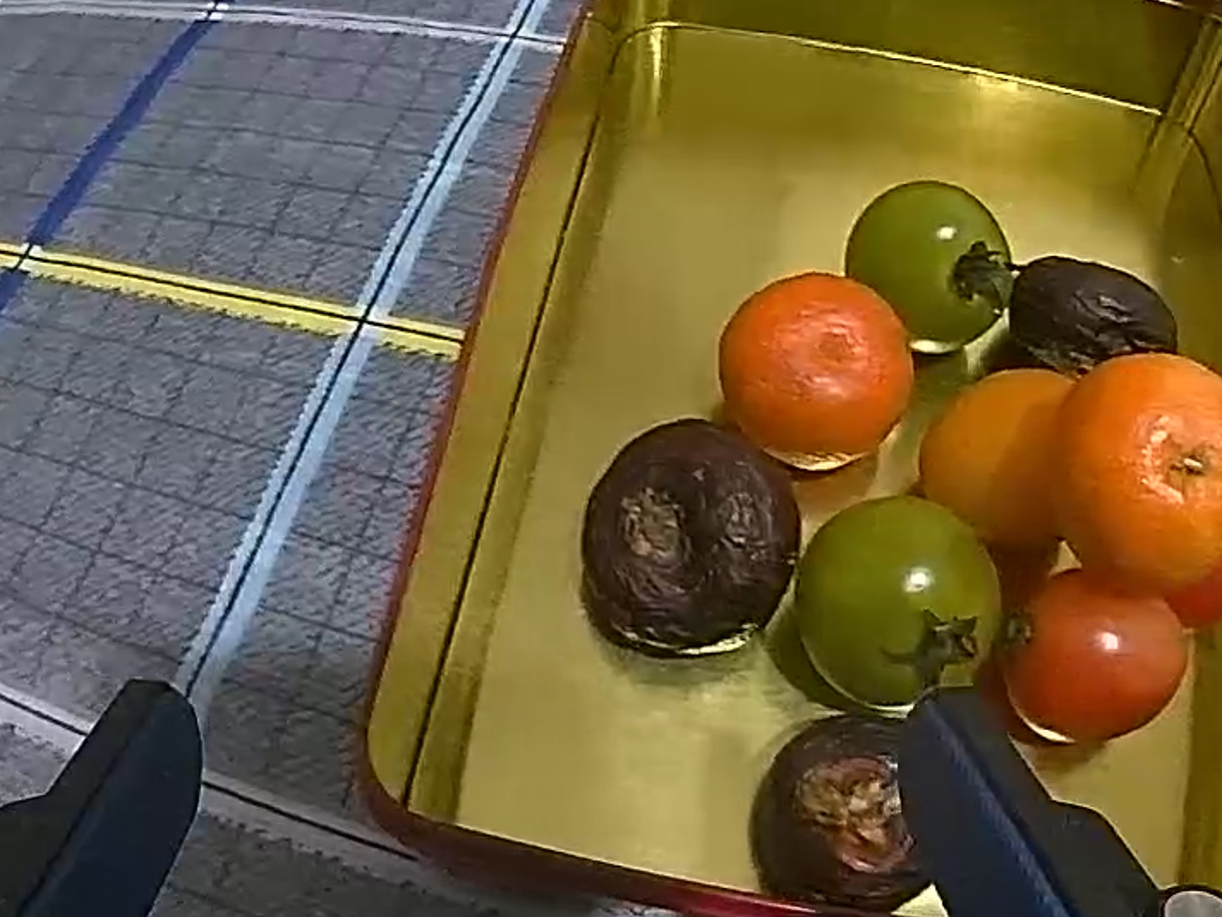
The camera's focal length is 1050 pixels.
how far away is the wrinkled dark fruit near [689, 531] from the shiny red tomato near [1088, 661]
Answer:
The segment joining the shiny red tomato near [1088, 661] and the wrinkled dark fruit near [689, 531] has a length of 7 centimeters.
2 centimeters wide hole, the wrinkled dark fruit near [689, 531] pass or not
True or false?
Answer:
false
